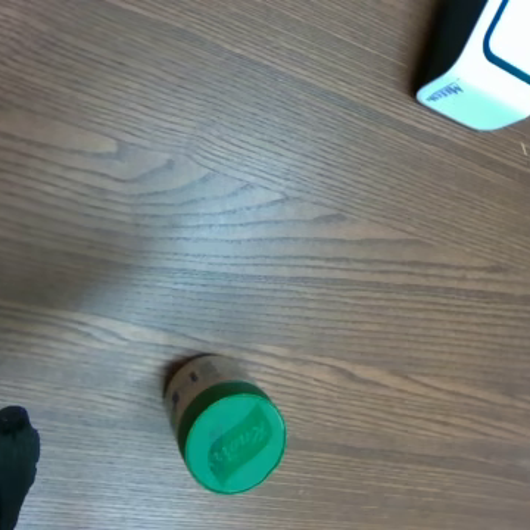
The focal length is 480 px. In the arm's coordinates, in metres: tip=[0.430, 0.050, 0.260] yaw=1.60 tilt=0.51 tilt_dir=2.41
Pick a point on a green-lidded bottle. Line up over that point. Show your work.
Green-lidded bottle: pixel (228, 426)
Spot straight below the gripper: (134, 278)
Gap right in the picture ≈ 0.046 m
Gap up in the picture ≈ -0.081 m
Picture right, in the arm's axes = (cos(yaw), sin(yaw)) = (cos(1.60), sin(1.60)) = (-0.029, 1.000)
Picture up, in the arm's axes = (-sin(yaw), cos(yaw)) = (-1.000, -0.029)
Move = gap right × picture right + gap up × picture up = 0.046 × (-0.029, 1.000) + (-0.081) × (-1.000, -0.029) = (0.080, 0.048) m
New position = tip + move = (0.430, 0.050) + (0.080, 0.048) = (0.510, 0.098) m
Length of the move = √(0.080² + 0.048²) = 0.093 m
Lined up before moving (within 0.02 m)? 0.093 ≥ 0.02, so no
